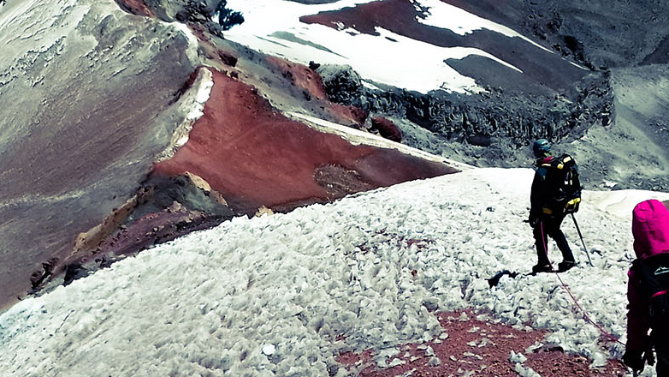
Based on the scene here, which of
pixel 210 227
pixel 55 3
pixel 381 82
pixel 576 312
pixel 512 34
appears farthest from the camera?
pixel 512 34

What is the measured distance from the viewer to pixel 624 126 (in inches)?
1332

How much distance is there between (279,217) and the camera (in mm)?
11917

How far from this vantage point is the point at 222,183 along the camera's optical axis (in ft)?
51.9

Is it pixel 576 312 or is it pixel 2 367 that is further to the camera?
pixel 2 367

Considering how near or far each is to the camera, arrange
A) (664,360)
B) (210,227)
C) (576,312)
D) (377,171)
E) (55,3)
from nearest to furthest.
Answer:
1. (664,360)
2. (576,312)
3. (210,227)
4. (377,171)
5. (55,3)

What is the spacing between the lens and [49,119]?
68.1ft

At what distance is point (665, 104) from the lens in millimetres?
36834

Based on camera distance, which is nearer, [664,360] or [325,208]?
[664,360]

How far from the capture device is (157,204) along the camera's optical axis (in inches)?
571

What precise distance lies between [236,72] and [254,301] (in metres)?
12.2

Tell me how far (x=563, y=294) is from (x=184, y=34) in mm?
14485

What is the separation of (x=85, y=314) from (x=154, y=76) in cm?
1015

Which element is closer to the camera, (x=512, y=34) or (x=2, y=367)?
(x=2, y=367)

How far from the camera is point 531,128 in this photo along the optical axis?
1236 inches

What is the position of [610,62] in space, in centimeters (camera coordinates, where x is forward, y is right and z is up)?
(4562, 1356, 623)

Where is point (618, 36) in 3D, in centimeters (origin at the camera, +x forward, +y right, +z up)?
(4923, 1507, 808)

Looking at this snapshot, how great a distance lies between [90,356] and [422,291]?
370cm

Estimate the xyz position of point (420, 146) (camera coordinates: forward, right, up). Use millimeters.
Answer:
(25038, 2339, 1143)

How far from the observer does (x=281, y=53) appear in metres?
30.4

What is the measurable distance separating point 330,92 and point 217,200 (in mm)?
13596

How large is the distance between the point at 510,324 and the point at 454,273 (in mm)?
1132

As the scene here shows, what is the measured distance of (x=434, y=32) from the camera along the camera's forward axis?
115ft
